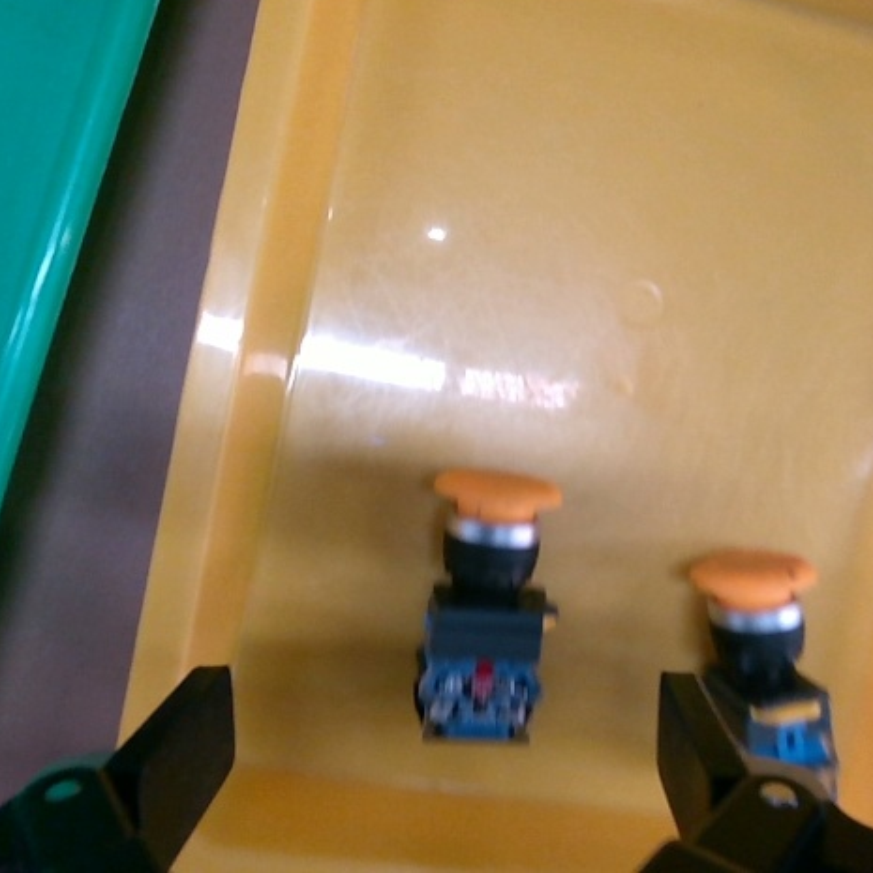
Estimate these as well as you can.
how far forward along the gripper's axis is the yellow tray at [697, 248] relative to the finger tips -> 9.7 centimeters more.
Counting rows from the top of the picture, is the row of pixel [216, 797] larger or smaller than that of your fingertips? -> The row number is larger for pixel [216, 797].
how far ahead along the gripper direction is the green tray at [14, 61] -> Looks like 7.2 centimeters.
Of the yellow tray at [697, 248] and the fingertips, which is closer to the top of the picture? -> The yellow tray at [697, 248] is nearer the top of the picture than the fingertips.
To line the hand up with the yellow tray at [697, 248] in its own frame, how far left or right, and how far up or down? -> Move 7.9 centimeters right and 11.0 centimeters up.
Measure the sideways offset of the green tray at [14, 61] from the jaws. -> Just about 13.4 centimeters left.
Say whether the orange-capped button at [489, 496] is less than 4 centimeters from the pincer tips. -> No.
